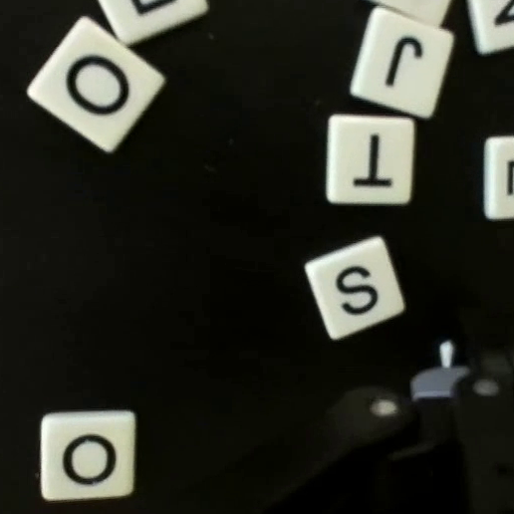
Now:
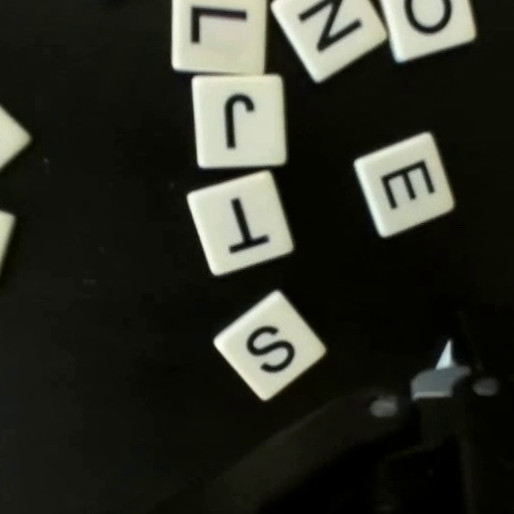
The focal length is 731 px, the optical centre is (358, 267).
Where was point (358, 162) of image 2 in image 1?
[491, 141]
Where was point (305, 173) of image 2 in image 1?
[440, 135]
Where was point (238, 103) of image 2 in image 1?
[409, 45]
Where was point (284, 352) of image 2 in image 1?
[368, 297]
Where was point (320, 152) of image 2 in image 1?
[460, 120]
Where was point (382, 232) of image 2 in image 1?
[489, 214]
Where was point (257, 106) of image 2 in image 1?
[424, 54]
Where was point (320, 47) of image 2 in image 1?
[497, 21]
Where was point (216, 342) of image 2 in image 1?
[308, 267]
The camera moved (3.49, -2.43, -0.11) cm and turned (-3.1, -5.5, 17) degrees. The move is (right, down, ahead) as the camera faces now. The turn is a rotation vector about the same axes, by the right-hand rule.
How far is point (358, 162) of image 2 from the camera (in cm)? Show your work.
Match in image 1: (491, 141)
Lens distortion: small
Without the rotation = (491, 141) rotated by (3.1, 5.5, -17) degrees = (516, 52)
Parallax in x = 516 - 358 = 158 px
Pixels from centre = 516 - 358 = 158 px
Depth = (focal length · move right - pixels from centre · move ahead) / parallax = (731 · 3.49 - 158 · (-0.11)) / 158 = (2551.19 - (-17.38)) / 158 = 2568.57 / 158 = 16.3 cm
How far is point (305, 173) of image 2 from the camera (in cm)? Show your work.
Match in image 1: (440, 135)
Lens distortion: small
Without the rotation = (440, 135) rotated by (3.1, 5.5, -17) degrees = (463, 63)
Parallax in x = 463 - 305 = 158 px
Pixels from centre = 463 - 358 = 105 px
Depth = (focal length · move right - pixels from centre · move ahead) / parallax = (731 · 3.49 - 105 · (-0.11)) / 158 = (2551.19 - (-11.55)) / 158 = 2562.74 / 158 = 16.2 cm
